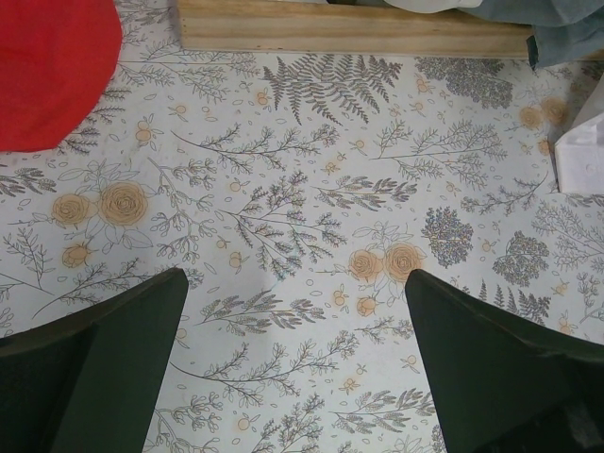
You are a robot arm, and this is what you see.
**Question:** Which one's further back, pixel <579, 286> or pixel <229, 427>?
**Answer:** Pixel <579, 286>.

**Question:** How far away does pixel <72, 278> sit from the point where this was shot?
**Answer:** Approximately 291mm.

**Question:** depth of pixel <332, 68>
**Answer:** Approximately 386mm.

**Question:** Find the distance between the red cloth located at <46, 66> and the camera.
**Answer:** Approximately 296mm.

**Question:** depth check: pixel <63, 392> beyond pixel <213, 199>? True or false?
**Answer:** False.

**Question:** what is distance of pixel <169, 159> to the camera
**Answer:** Approximately 328mm.

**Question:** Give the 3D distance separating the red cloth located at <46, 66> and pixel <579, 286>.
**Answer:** Approximately 558mm.

